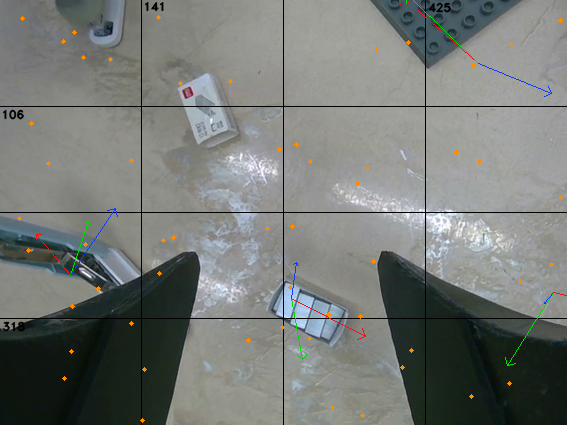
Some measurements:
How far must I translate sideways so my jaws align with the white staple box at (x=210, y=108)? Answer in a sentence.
In the left-right direction, the white staple box at (x=210, y=108) is displaced from the claw by 6.5 centimetres left.
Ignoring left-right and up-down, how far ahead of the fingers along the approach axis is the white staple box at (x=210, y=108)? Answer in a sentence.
The remaining forward travel before the fingers are even with the white staple box at (x=210, y=108) is 17.0 centimetres.
